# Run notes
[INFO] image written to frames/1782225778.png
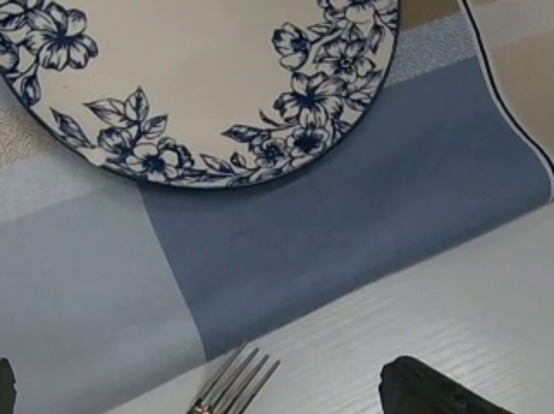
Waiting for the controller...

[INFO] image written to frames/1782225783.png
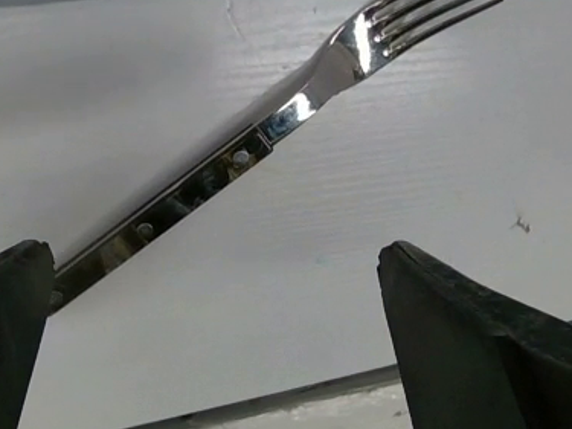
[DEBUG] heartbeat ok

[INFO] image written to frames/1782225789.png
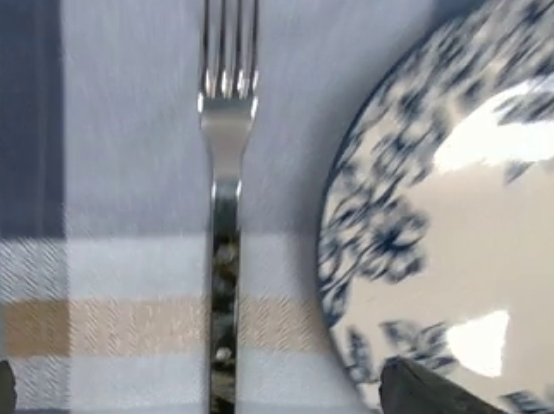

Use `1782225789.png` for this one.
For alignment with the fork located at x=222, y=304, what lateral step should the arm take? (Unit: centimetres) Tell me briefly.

Best guess: 0.6 centimetres right.

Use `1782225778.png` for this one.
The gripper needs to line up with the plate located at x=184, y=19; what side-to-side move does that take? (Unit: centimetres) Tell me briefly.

Estimate: 1.3 centimetres left.

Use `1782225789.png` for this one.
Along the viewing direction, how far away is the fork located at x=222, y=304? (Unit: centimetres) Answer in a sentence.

I'd estimate 30.0 centimetres.

